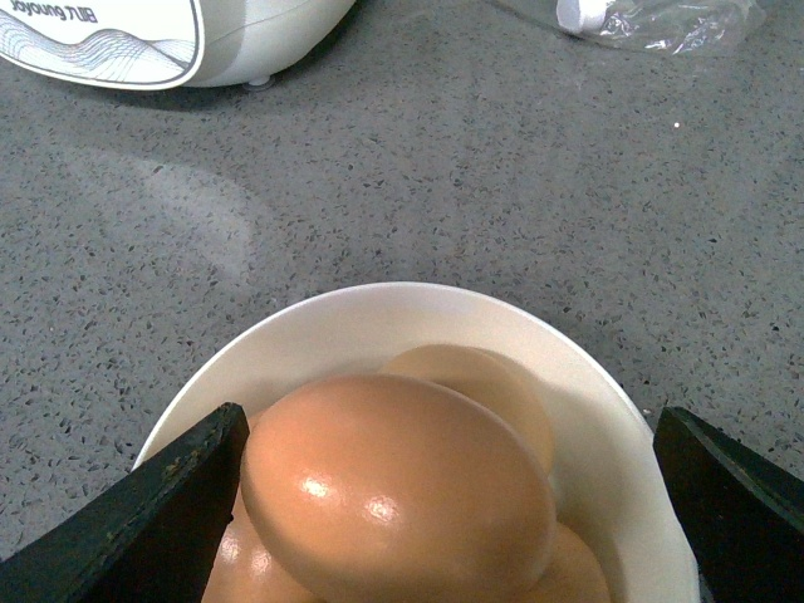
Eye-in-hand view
If the brown egg seen at (x=392, y=490) started tipping sideways toward the white rice cooker, which side of the brown egg seen at (x=392, y=490), left or right as the camera sees it, would need a brace?
Left
Which side edge of the frame is the white rice cooker farthest from: right or left?
Right
If I tell someone to run a cable straight from the camera to one object, which needs less cable, the brown egg seen at (x=392, y=490) or the white rice cooker?
The brown egg
